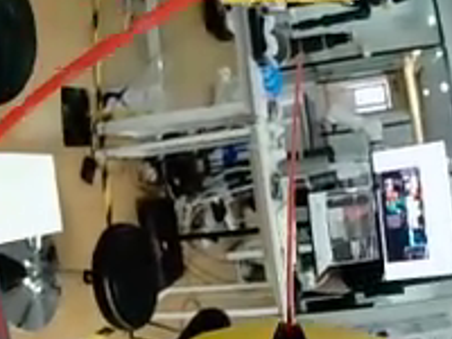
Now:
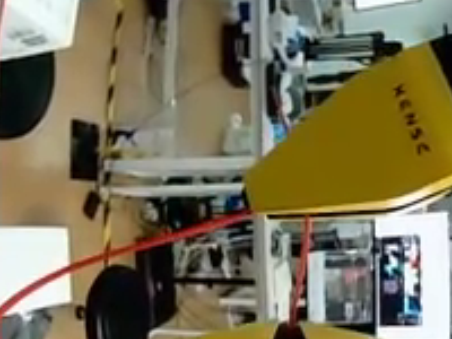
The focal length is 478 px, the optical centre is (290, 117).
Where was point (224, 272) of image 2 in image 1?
[228, 225]
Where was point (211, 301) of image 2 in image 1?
[218, 256]
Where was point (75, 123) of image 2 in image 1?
[64, 89]
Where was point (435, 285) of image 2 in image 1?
[438, 218]
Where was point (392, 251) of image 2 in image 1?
[392, 186]
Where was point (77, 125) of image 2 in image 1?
[66, 91]
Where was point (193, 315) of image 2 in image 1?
[202, 271]
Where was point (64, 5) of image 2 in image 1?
out of view
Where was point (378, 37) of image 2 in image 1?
out of view
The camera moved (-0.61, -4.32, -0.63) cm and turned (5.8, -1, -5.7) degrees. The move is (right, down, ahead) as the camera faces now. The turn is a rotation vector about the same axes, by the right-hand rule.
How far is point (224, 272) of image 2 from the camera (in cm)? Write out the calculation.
Same point in image 1: (228, 225)
Lens distortion: too large to triangulate
Estimated depth ≈ 311.2 cm
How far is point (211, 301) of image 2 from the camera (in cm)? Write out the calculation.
Same point in image 1: (218, 256)
Lens distortion: too large to triangulate
Estimated depth ≈ 318.0 cm
